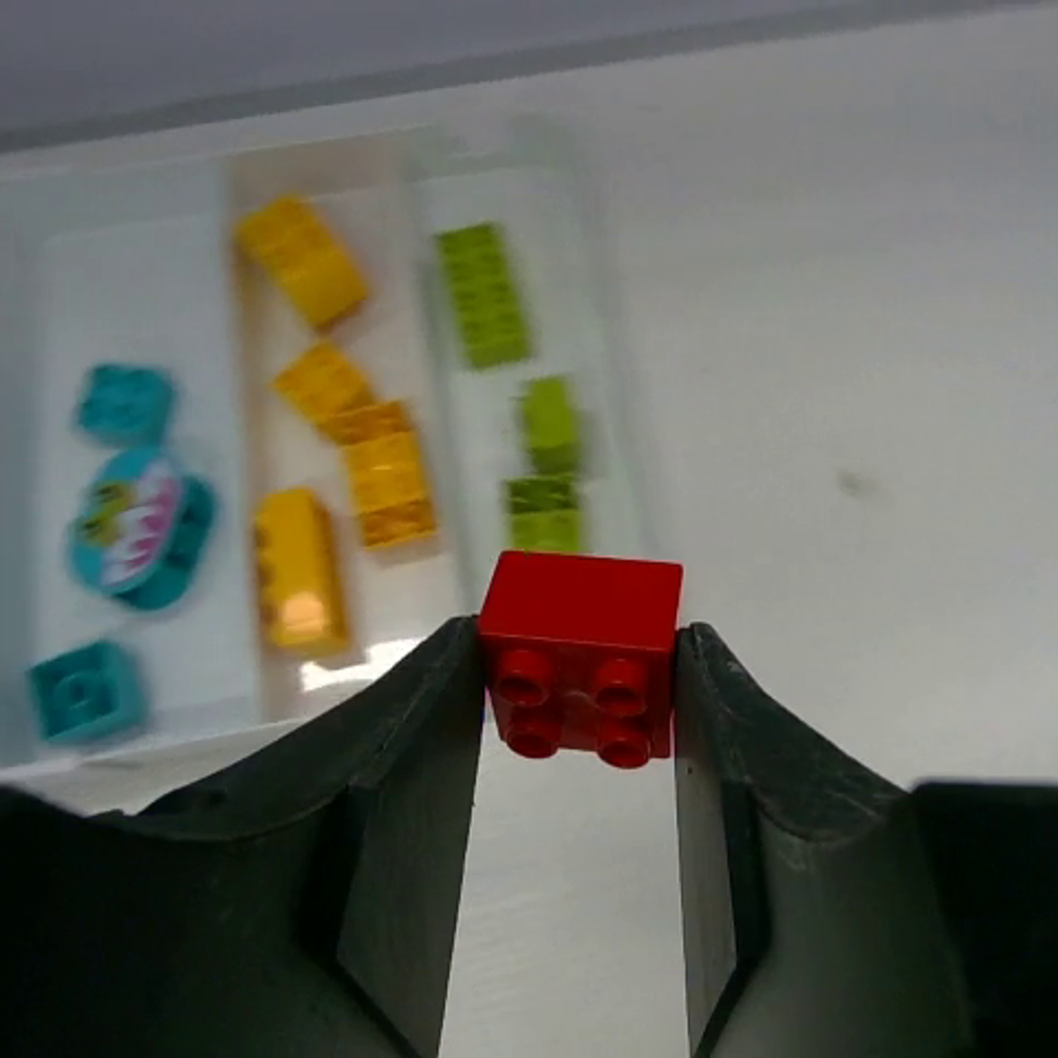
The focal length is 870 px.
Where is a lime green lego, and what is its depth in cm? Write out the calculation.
Pixel: (477, 270)
Edge pixels: (467, 228), (501, 363)
Apparent span = sqrt((501 - 467)**2 + (363 - 228)**2) = 139 px
Physical span ~ 6.6 cm
Depth = focal length * physical span / apparent span = 870 * 6.6 / 139 = 41.3 cm
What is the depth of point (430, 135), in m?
0.429
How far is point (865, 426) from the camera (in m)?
0.392
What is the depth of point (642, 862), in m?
0.334
